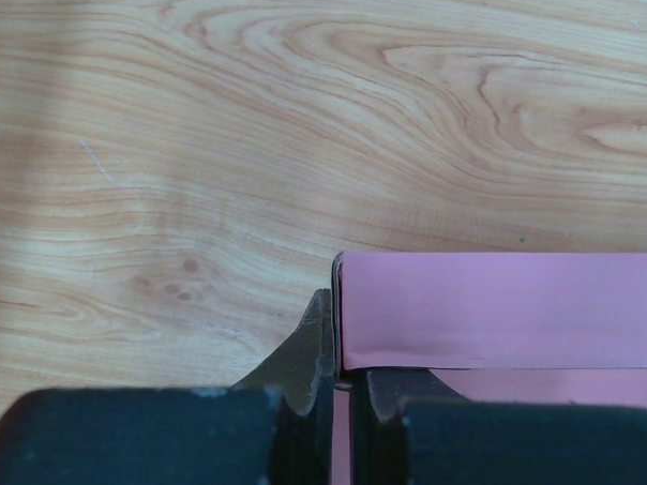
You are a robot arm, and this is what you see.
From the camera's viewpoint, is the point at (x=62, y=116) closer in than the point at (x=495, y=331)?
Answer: No.
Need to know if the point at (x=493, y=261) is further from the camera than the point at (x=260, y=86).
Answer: No.
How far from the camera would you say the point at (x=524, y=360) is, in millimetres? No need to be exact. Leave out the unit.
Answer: 83
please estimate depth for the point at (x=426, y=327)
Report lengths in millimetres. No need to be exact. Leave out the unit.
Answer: 85
